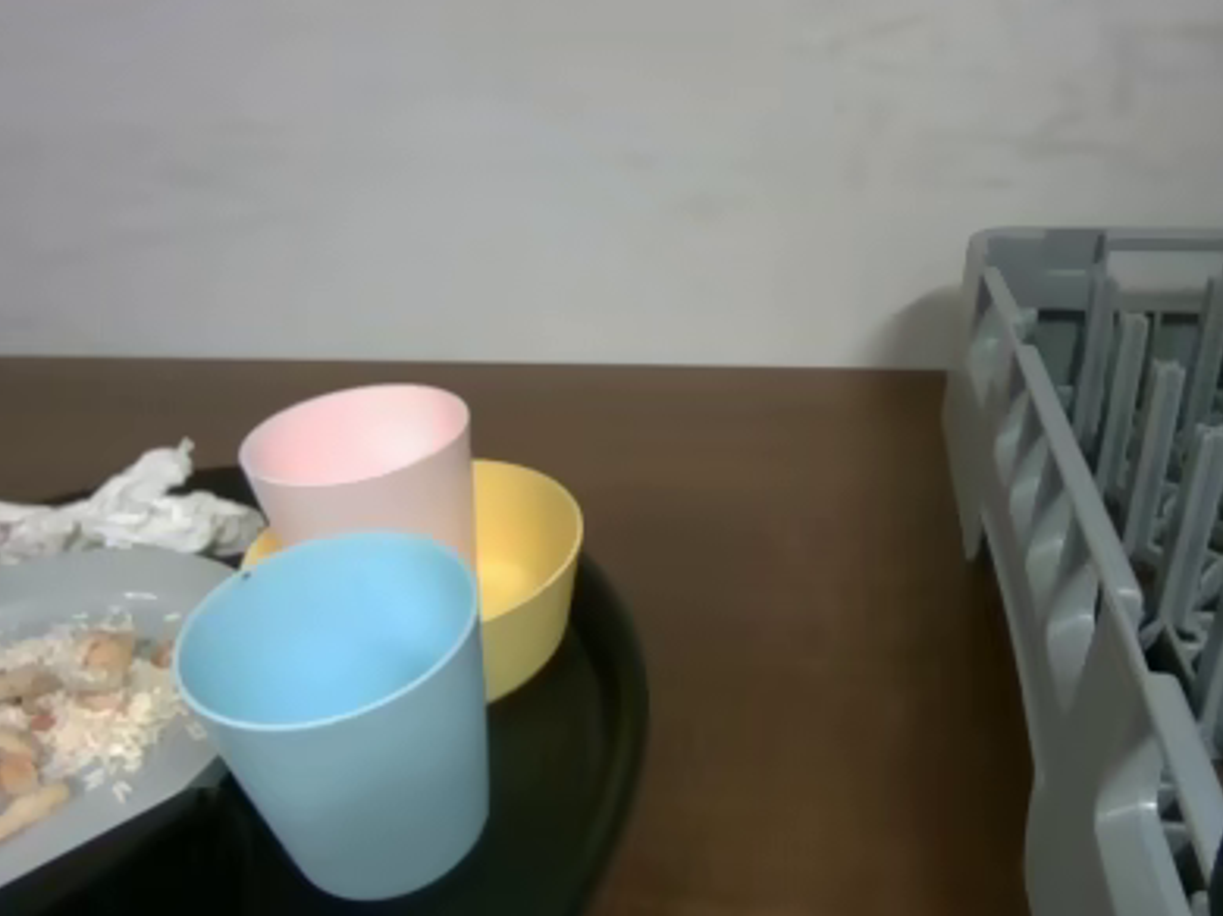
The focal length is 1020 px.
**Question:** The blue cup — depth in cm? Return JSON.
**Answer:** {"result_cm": 30.2}

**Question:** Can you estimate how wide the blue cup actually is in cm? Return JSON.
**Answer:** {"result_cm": 6.8}

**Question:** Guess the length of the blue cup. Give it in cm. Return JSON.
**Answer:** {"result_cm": 10.1}

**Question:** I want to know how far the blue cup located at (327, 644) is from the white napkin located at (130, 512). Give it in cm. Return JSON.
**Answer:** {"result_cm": 19.2}

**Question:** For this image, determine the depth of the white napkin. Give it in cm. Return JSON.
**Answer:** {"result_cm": 43.4}

